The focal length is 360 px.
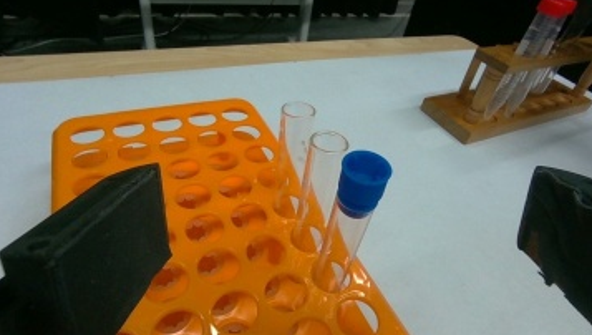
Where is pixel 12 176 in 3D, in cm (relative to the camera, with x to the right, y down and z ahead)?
(-18.8, 0.6, 24.3)

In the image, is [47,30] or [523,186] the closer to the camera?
[523,186]

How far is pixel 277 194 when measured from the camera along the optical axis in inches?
7.52

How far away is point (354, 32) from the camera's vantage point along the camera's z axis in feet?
7.521

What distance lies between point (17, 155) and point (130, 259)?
0.248m

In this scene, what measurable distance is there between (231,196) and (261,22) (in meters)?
2.143

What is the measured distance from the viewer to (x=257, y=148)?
0.744ft

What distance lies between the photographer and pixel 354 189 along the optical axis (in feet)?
0.378

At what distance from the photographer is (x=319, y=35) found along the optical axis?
215.9 cm

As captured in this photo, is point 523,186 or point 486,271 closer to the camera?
point 486,271

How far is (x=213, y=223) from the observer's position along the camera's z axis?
0.589ft

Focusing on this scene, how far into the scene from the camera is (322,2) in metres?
2.293

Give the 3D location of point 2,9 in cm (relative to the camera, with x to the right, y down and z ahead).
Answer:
(-130.6, -70.6, 162.6)

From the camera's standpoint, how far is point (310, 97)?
0.377 meters

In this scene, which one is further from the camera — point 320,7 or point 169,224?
point 320,7

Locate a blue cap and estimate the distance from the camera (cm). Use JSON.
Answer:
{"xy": [363, 181], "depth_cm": 11.3}

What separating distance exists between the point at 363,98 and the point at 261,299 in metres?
0.287

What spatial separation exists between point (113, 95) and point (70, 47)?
1.617 metres
